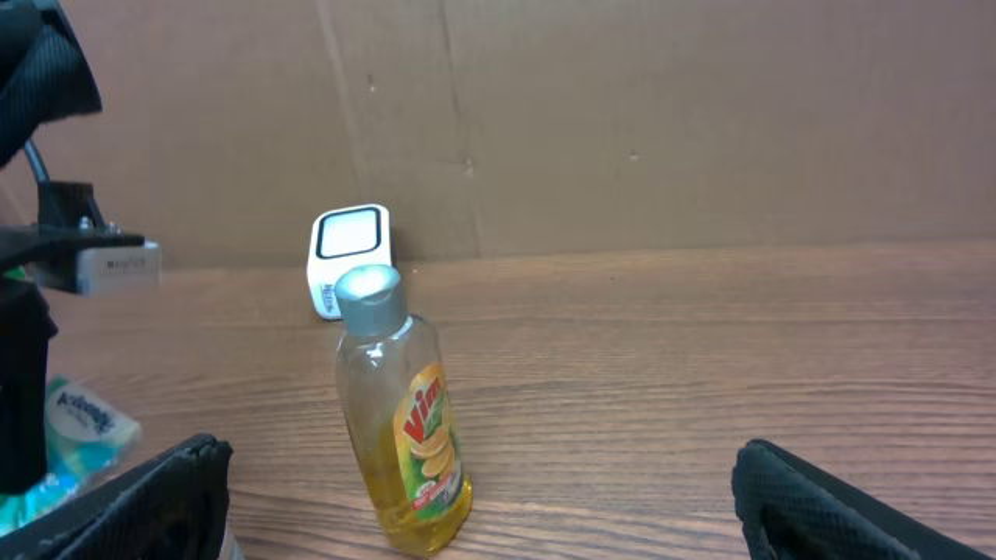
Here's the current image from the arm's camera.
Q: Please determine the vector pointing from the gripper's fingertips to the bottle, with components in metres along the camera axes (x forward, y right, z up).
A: (0.145, -0.049, -0.007)
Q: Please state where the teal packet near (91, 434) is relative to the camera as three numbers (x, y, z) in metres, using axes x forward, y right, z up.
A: (0.217, -0.175, -0.068)
